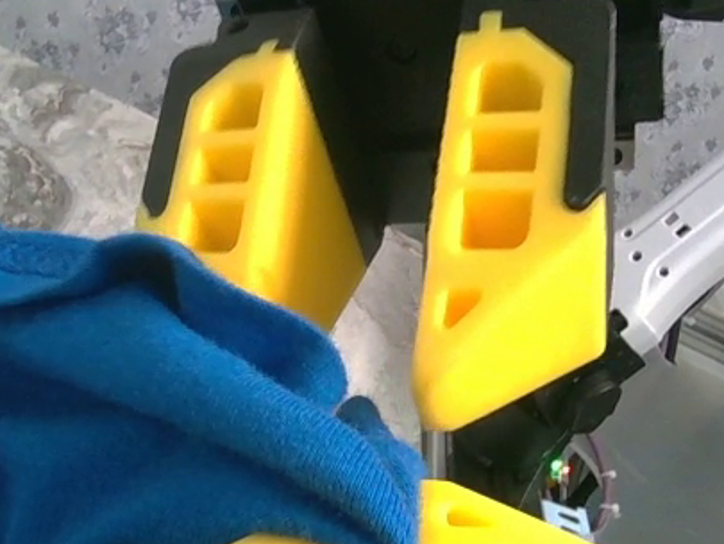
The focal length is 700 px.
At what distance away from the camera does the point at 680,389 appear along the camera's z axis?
2.372 ft

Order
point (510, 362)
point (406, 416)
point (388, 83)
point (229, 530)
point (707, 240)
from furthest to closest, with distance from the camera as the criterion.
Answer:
point (406, 416), point (707, 240), point (388, 83), point (510, 362), point (229, 530)

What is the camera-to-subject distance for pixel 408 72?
0.148 meters

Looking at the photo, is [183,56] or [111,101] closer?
[183,56]

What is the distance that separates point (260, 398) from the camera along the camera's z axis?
0.254 ft

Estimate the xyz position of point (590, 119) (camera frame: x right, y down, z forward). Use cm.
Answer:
(3.4, -2.3, 10.3)

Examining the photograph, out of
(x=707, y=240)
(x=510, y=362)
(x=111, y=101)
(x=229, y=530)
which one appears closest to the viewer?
(x=229, y=530)

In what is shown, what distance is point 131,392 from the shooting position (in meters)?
0.083

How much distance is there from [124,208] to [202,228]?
0.440 metres

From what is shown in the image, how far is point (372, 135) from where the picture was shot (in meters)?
0.163

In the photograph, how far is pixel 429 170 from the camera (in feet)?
0.543

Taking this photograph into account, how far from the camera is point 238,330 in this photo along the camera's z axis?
89 millimetres

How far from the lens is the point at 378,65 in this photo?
148 mm

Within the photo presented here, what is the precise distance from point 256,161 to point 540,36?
2.03 inches

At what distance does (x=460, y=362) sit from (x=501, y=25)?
0.189ft

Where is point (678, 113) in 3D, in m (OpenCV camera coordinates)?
(0.318, -0.159, 0.684)

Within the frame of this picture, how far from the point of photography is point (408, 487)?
0.076 metres

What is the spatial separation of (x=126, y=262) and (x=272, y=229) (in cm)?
3.3

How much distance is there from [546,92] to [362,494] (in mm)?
69

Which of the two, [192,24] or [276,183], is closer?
[276,183]

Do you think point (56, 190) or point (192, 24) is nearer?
point (56, 190)

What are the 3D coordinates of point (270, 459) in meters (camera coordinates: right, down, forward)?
(-0.010, 0.020, 0.075)
